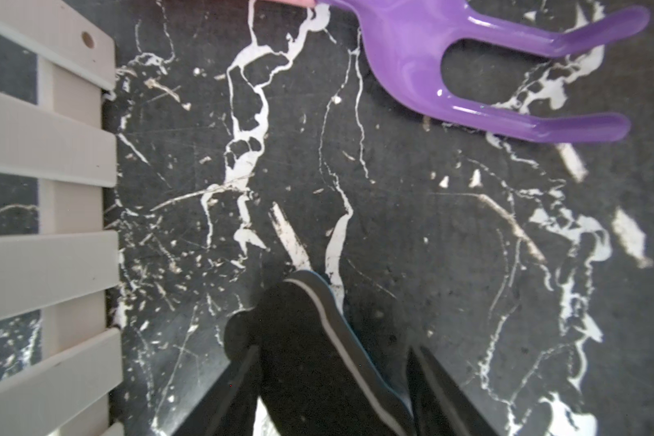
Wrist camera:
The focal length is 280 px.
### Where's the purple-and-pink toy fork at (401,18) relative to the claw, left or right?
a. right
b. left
a. right

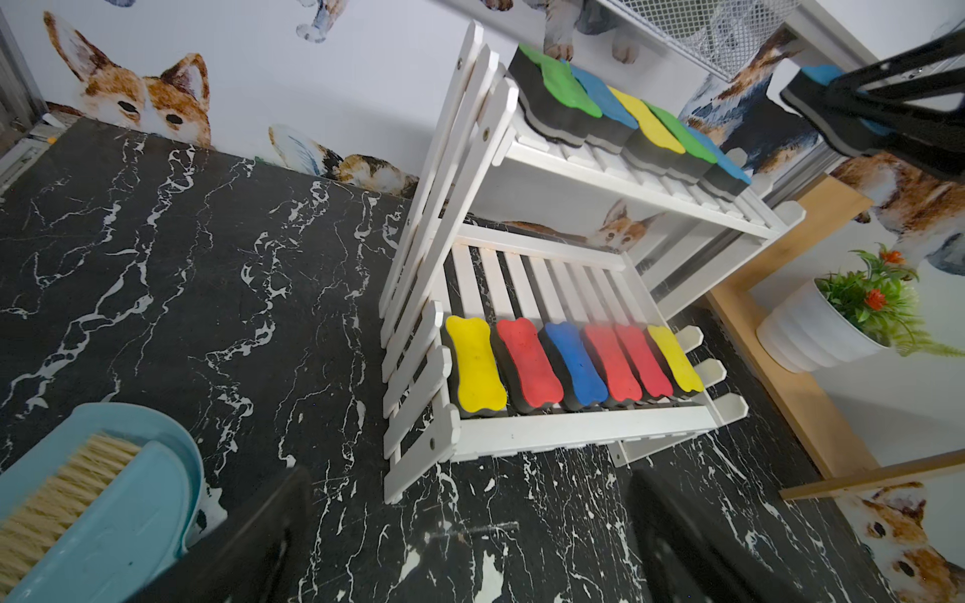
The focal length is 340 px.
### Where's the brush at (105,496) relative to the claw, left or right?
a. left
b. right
a. left

